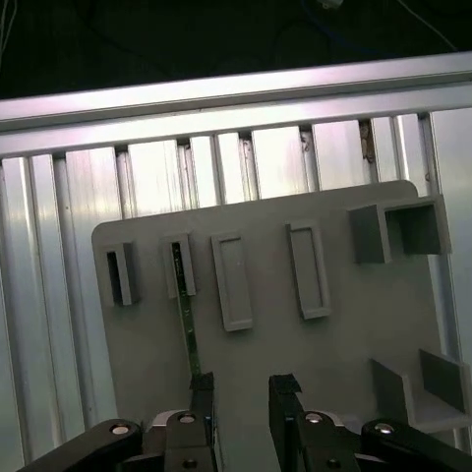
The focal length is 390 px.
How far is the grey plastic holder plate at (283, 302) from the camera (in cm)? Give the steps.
True size ≈ 20.6 cm
Opposite edges: (110, 358), (434, 311)
Size in the image = sqrt((434 - 110)^2 + (358 - 311)^2) = 327 px
Distance from the camera = focal length * true size / size in the image = 390 * 20.6 / 327 = 24.6 cm
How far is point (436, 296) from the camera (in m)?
0.254
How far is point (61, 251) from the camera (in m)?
0.246
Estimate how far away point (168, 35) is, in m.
1.073
